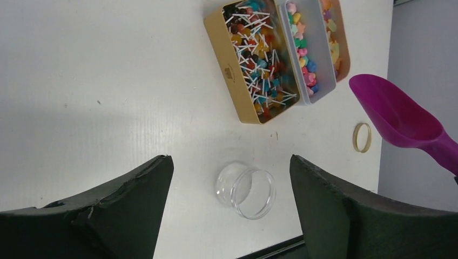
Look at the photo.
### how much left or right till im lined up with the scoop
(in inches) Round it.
Right 8 inches

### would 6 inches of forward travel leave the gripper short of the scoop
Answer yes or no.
No

